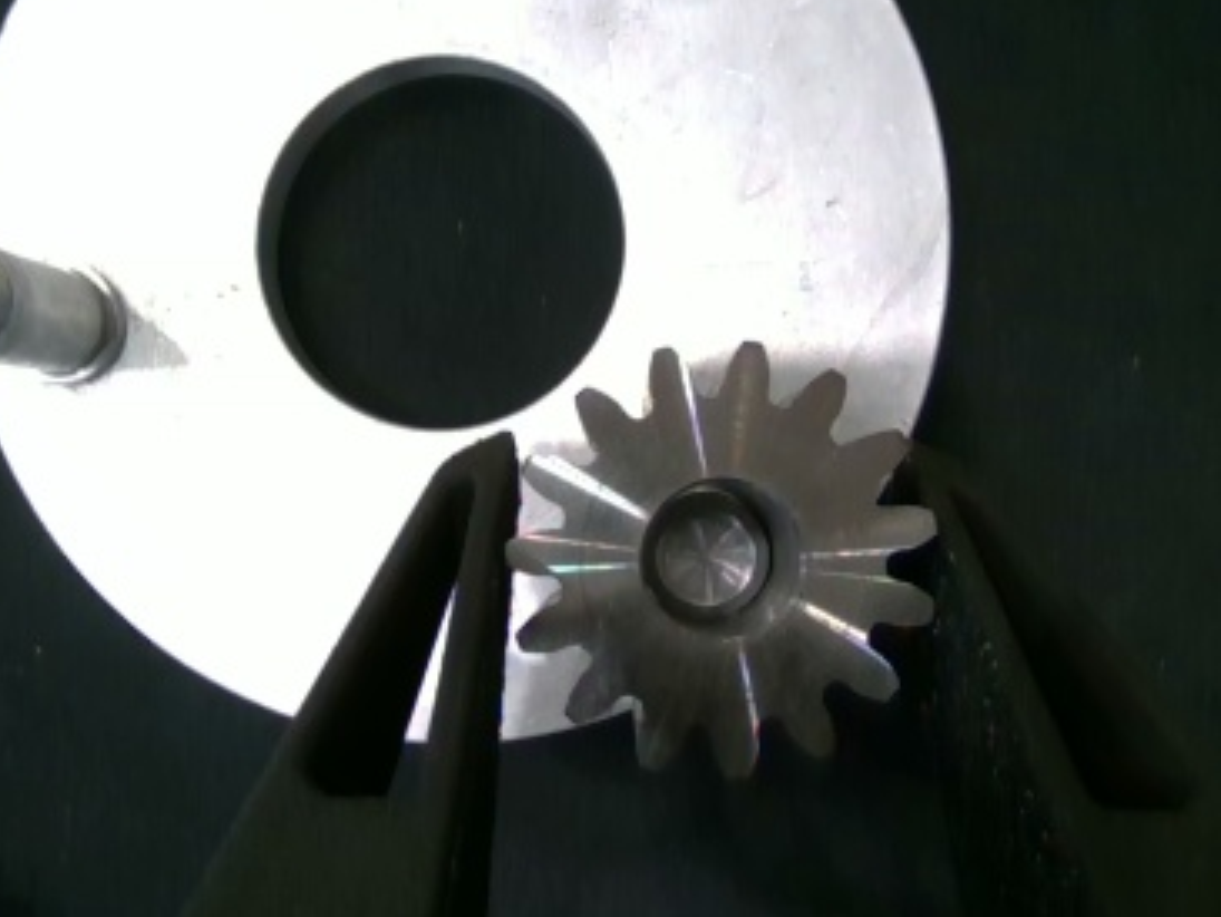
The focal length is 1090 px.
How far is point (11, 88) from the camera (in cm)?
15.0
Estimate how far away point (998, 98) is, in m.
0.15
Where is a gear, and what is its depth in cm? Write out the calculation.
Position in the image: (720, 547)
Edge pixels: (714, 747), (729, 362)
Apparent size = sqrt((729 - 714)**2 + (747 - 362)**2) = 385 px
Actual size ~ 4.0 cm
Depth = focal length * actual size / apparent size = 1090 * 4.0 / 385 = 11.3 cm
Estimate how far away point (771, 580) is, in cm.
11.0
